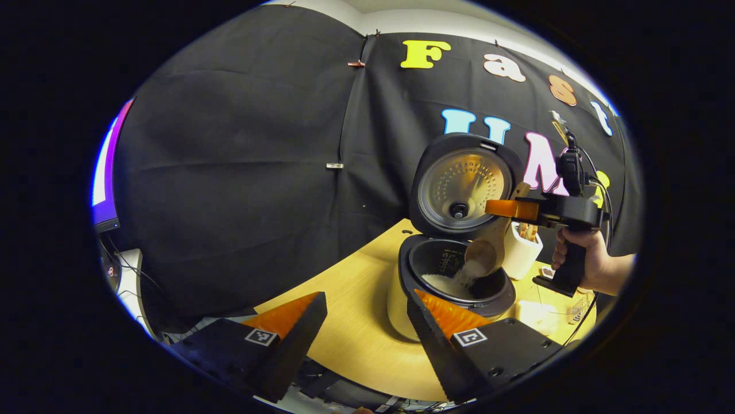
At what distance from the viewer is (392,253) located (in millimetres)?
595

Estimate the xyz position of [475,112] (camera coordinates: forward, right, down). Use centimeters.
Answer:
(63.0, 50.7, -52.8)

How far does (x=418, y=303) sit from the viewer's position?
11.3cm

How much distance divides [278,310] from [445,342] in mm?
107

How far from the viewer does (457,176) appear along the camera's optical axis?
32.8 centimetres

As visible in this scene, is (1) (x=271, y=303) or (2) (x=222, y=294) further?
(2) (x=222, y=294)

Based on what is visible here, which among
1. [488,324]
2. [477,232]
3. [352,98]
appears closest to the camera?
[488,324]

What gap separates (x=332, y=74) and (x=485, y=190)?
3.127 feet

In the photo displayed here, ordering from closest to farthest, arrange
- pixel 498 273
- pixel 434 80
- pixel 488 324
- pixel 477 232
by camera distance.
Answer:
1. pixel 488 324
2. pixel 498 273
3. pixel 477 232
4. pixel 434 80

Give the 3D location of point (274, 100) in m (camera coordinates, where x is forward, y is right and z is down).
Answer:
(0.534, -0.368, -0.499)

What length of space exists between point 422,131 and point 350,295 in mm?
837

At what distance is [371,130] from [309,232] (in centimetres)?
71.4

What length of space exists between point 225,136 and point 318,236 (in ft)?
2.506

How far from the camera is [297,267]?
0.937 meters

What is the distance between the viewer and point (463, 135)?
26.0cm

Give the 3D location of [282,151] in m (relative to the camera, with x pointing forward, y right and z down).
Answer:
(0.676, -0.353, -0.286)

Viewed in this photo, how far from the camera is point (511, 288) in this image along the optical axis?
0.231 m

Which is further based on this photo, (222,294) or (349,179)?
(349,179)

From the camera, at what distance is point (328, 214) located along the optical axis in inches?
41.01

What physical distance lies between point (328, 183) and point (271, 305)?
0.778 m

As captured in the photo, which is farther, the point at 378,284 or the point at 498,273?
the point at 378,284

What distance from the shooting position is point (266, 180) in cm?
65.6

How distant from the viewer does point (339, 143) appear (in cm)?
94.3
